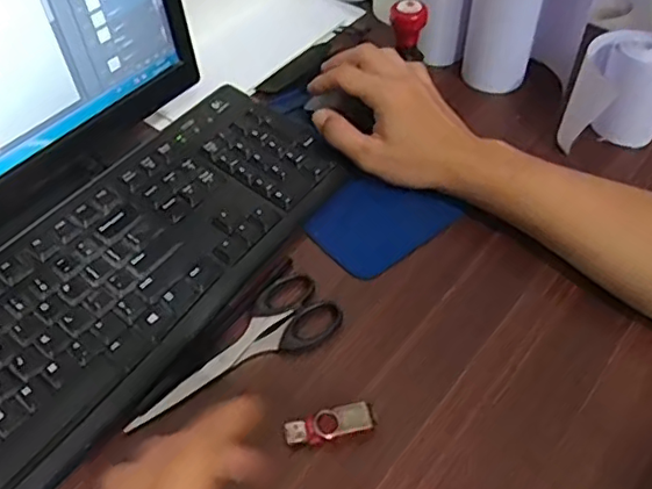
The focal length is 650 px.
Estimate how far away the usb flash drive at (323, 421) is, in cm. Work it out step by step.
Opposite edges: (283, 438), (372, 412)
True size across the line of sight: about 5.5 cm
Apparent size = sqrt((372 - 283)^2 + (438 - 412)^2) = 93 px
Distance = focal length * true size / apparent size = 650 * 5.5 / 93 = 38.4 cm
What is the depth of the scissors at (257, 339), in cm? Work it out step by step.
Opposite edges: (126, 434), (290, 274)
True size across the line of sight: about 15.1 cm
Apparent size = sqrt((290 - 126)^2 + (434 - 274)^2) = 229 px
Distance = focal length * true size / apparent size = 650 * 15.1 / 229 = 42.9 cm
